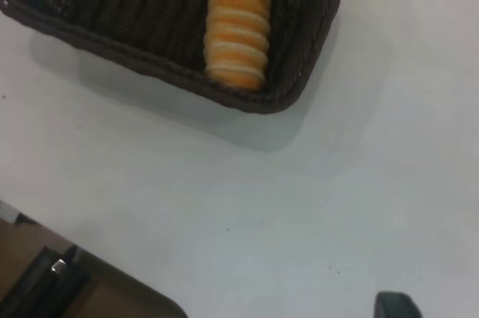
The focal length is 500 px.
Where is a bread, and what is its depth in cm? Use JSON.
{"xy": [238, 41], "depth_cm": 48.0}
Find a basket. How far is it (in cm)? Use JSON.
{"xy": [285, 74], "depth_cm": 45.2}
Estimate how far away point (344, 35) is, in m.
0.558
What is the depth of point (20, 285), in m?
1.222
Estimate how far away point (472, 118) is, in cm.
53.5
